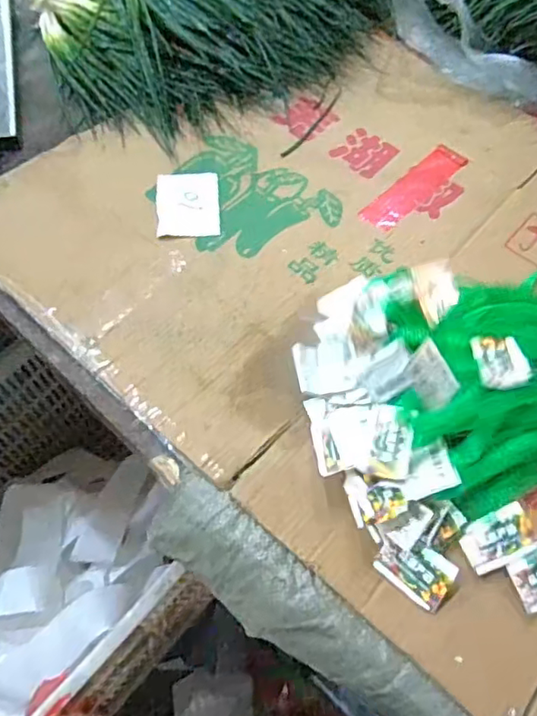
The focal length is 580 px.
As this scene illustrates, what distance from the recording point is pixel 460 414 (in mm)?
505

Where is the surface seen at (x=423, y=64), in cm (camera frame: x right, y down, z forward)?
(23.0, -43.6, 82.8)

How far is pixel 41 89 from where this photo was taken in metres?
0.82

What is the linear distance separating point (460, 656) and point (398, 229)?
0.45 metres

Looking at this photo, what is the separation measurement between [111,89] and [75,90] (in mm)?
52

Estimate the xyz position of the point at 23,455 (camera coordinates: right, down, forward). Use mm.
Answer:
(-399, 159, 1003)

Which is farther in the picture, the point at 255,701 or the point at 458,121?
the point at 255,701

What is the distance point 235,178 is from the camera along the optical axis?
0.74 meters

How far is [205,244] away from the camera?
0.68 m

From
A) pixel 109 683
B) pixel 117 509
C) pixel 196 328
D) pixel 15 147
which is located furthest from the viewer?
pixel 117 509

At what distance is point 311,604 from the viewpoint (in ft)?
1.59

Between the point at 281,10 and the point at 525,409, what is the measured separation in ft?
2.10

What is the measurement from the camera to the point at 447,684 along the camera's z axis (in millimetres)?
445

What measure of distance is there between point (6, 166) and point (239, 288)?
0.36 m

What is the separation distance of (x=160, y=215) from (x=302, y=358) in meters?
0.27

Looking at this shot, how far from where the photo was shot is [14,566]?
86.1cm

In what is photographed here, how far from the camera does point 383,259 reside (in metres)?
0.66

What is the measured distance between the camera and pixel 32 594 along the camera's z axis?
2.701 feet

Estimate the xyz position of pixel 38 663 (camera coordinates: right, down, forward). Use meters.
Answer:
(-0.303, 0.405, 0.818)

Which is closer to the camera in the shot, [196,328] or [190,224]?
[196,328]

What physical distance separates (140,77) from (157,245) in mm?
277

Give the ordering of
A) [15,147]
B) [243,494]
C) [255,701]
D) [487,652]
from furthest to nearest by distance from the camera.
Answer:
1. [255,701]
2. [15,147]
3. [243,494]
4. [487,652]

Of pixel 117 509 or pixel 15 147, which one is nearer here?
pixel 15 147
